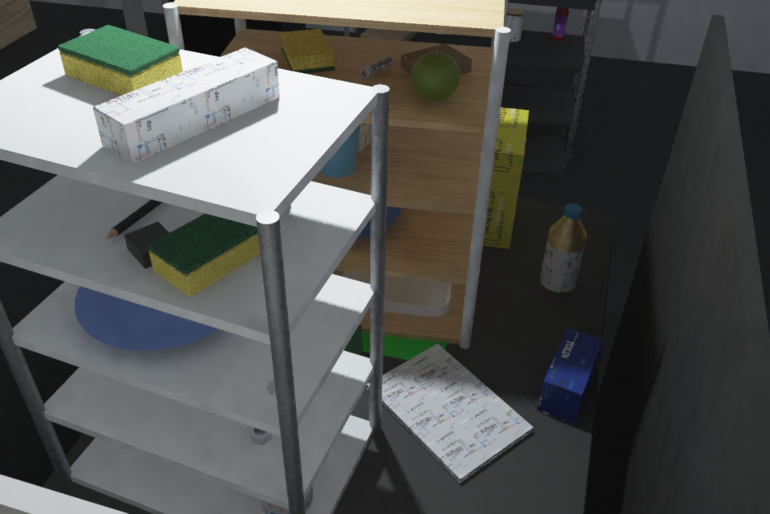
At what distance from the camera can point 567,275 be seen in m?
1.362

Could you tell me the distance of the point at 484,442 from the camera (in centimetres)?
112.5

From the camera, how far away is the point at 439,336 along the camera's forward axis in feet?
4.261

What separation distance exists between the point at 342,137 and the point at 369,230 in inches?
21.96

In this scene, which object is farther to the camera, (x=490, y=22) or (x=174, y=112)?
(x=490, y=22)

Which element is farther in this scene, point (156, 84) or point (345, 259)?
point (345, 259)

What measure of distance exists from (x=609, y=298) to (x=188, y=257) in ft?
6.283

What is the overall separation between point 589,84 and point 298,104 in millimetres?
3115

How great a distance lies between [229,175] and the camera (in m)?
0.658

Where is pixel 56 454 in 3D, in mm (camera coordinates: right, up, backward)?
(-453, -272, -1026)

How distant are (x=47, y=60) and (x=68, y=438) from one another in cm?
87.5

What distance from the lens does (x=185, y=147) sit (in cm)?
69.3

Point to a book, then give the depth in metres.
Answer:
(451, 412), 1.168 metres

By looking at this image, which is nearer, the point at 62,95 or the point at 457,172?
the point at 62,95

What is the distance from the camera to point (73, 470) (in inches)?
42.21

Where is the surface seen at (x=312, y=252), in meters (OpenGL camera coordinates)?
(-0.078, 0.005, -0.799)

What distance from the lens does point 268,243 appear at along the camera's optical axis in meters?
0.616

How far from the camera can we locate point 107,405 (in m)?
0.988

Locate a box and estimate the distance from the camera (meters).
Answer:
(569,375), 1.154 meters
